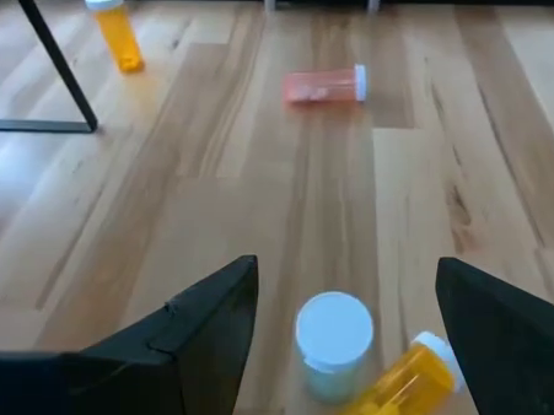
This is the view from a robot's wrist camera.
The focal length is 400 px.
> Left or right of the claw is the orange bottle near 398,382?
right
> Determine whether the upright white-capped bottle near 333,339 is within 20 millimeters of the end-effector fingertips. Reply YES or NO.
NO
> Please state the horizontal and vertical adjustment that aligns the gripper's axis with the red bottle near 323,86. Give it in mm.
8 millimeters left and 38 millimeters up
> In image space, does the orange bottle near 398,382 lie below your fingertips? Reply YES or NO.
YES
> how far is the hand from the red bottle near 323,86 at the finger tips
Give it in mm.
230 millimeters
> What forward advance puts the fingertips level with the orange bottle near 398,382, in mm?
38 millimeters
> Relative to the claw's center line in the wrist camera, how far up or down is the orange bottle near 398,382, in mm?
74 millimeters down
